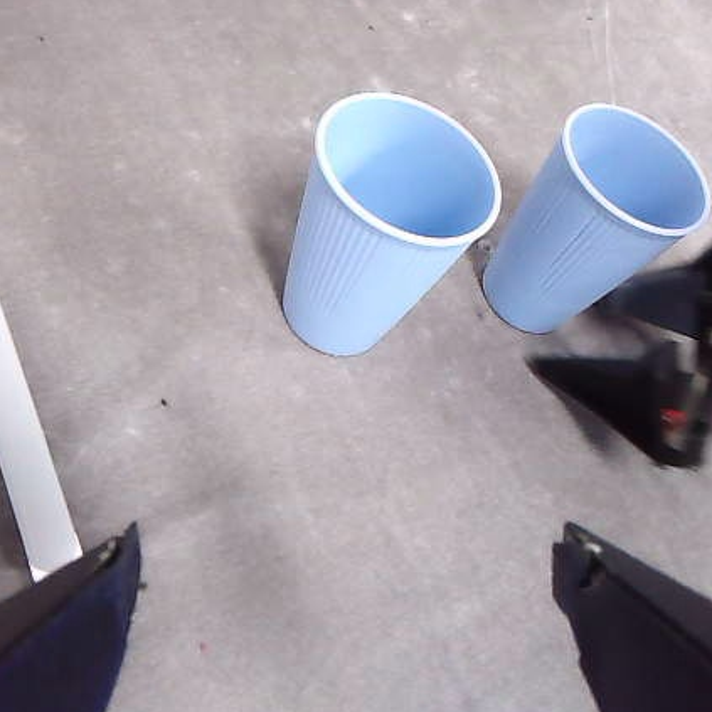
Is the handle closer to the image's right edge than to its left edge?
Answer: no
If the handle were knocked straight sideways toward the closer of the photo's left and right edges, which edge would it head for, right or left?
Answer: left
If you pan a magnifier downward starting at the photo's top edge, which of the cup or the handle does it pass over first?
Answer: the cup
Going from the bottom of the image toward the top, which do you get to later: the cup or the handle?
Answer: the cup
